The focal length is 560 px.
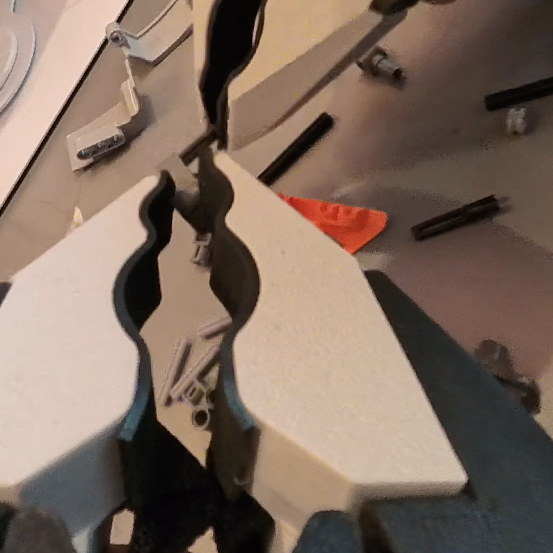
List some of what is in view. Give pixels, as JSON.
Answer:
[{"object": "grey connector", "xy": [177, 172]}]

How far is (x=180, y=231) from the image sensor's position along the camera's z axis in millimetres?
214

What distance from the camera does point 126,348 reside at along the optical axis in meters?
0.08

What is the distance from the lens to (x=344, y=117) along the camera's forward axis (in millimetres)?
198

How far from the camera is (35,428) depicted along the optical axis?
0.07m

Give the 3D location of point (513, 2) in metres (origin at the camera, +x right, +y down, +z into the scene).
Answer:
(0.072, -0.088, 0.184)

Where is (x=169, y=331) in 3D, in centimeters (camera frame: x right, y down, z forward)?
(-4.1, 1.9, 20.3)

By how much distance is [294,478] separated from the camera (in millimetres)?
70

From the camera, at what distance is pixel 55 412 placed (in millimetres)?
69

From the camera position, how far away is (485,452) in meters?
0.07

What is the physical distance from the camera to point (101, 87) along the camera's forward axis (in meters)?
0.26
